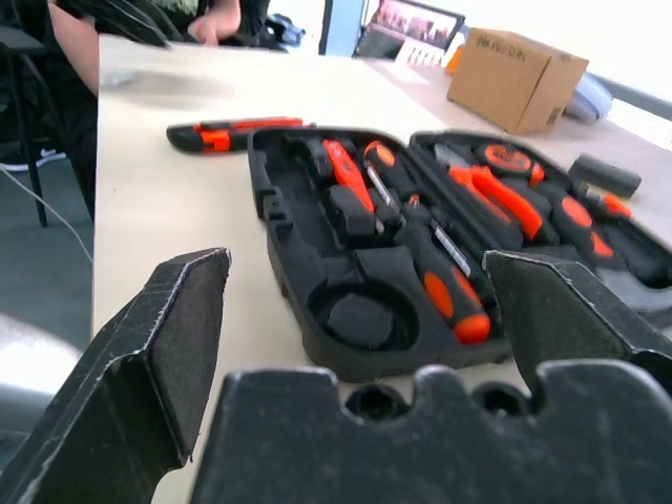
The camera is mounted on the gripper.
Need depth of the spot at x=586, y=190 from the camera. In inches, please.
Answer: 14.0 inches
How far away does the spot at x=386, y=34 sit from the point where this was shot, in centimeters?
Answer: 103.4 centimeters
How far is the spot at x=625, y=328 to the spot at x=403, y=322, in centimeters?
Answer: 15.9 centimeters
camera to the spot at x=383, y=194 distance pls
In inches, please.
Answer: 12.4 inches
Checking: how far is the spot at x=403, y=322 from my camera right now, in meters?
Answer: 0.217 meters
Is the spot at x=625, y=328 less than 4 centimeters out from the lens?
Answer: no
